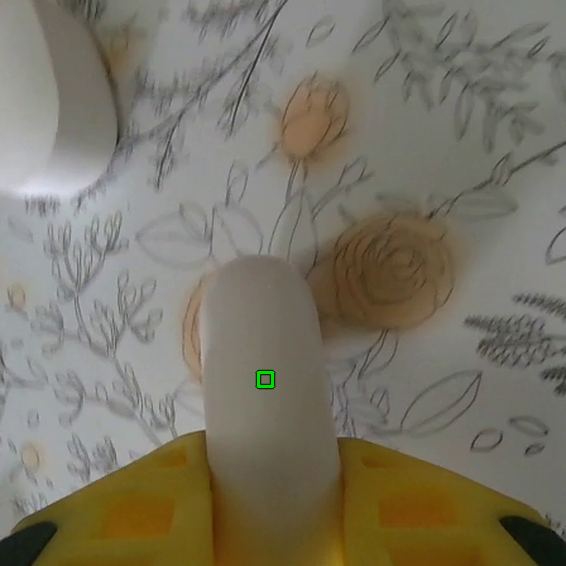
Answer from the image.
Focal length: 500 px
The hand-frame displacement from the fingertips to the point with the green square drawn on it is 0.1 in to the left, 1.0 in up and 0.3 in back.
